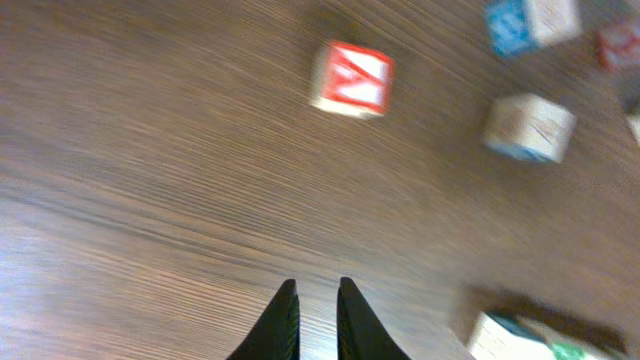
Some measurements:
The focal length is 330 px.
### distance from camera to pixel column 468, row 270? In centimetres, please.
22.7 cm

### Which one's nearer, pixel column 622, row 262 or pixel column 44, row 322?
pixel column 44, row 322

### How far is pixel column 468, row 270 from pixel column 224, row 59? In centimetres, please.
21.0 cm

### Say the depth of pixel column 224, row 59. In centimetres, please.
18.0 cm

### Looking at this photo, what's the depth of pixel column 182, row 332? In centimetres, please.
19.0 cm

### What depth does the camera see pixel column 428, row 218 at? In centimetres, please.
21.6 cm

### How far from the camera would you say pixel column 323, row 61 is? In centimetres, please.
19.1 cm

